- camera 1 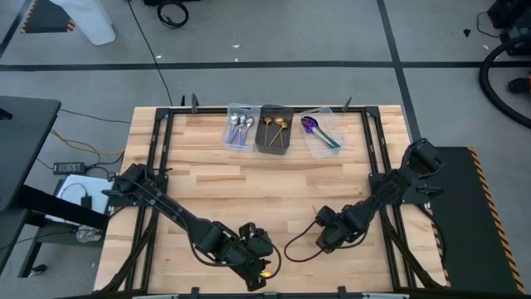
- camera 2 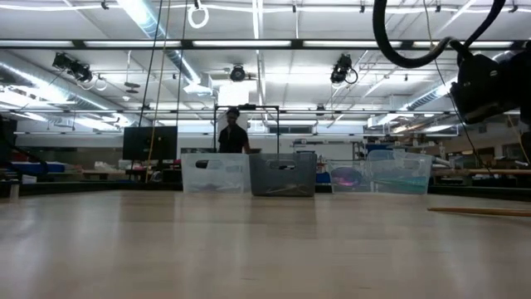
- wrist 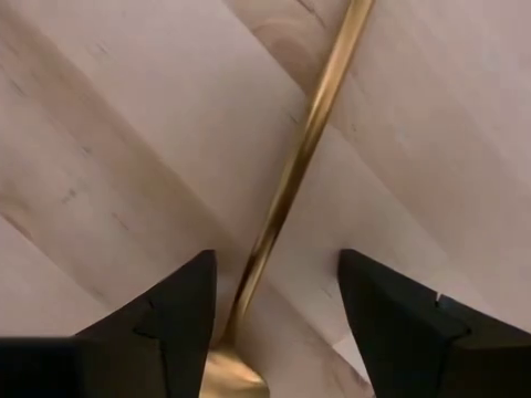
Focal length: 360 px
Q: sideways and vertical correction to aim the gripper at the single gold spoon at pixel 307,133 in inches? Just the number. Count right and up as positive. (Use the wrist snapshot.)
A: 0.2, 1.5
